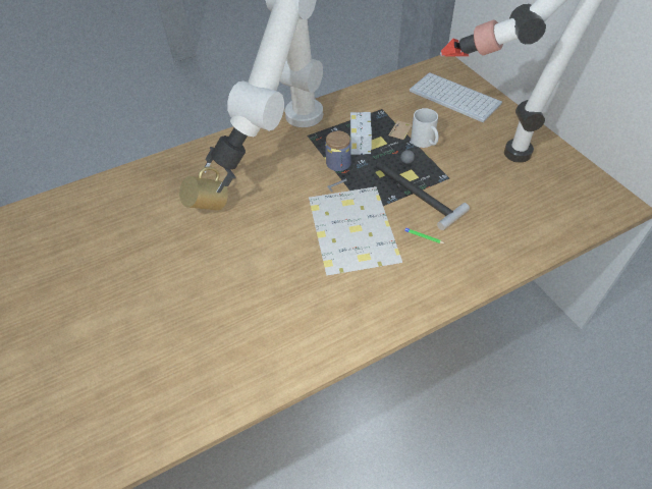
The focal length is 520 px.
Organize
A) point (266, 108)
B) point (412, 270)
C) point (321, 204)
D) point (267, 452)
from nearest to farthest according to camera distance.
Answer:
point (266, 108), point (412, 270), point (321, 204), point (267, 452)

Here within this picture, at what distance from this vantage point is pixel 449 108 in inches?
71.64

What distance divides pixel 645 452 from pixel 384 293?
110.9 centimetres

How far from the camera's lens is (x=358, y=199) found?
1558 millimetres

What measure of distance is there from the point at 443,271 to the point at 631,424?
0.974 metres

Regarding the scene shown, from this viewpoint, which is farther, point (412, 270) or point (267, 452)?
point (267, 452)

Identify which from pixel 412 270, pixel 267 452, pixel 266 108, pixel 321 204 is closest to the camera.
pixel 266 108

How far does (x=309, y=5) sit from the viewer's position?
4.849ft

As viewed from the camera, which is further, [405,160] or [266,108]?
[405,160]

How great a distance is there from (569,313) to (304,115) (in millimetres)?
1265

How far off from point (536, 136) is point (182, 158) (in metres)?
1.169

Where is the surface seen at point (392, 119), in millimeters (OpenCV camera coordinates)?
(231, -432, 1793)

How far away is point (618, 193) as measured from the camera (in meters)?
1.537

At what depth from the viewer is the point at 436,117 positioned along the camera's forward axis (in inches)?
65.13

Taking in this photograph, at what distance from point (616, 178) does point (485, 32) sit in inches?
26.15

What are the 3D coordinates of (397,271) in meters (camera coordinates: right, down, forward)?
(0.192, 0.072, 1.385)

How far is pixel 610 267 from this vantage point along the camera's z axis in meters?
1.728

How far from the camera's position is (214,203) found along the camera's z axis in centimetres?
146.4

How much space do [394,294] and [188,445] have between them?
0.604m

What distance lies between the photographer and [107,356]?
125.7 centimetres

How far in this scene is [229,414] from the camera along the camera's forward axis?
1155 millimetres

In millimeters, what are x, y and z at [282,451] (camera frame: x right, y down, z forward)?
(-145, 696, 1738)

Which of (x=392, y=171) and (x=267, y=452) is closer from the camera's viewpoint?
(x=392, y=171)
